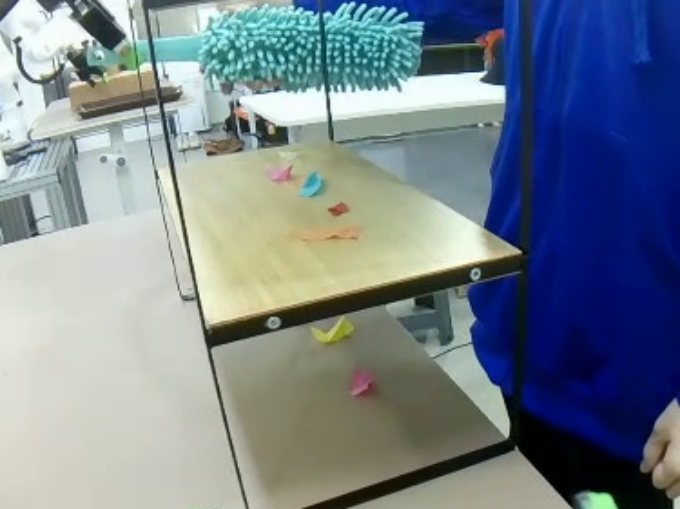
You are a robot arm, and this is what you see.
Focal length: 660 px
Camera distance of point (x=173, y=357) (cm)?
64.5 cm

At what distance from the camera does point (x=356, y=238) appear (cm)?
45.5 cm

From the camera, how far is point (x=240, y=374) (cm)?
61.0 cm

